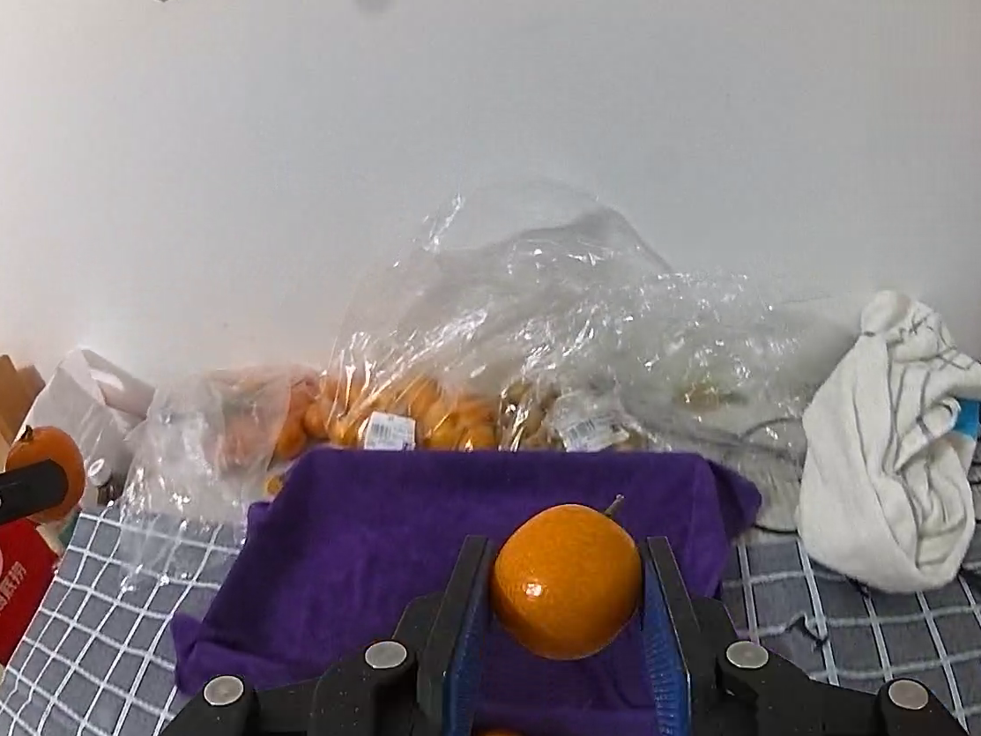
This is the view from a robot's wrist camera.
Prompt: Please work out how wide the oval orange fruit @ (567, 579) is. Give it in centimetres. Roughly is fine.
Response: 3 cm

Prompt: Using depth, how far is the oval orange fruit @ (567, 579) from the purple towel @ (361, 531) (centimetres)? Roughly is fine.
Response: 34 cm

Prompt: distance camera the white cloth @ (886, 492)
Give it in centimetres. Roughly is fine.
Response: 29 cm

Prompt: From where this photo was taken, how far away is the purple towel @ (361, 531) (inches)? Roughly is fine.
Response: 16 in

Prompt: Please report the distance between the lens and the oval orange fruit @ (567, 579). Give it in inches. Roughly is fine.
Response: 4 in

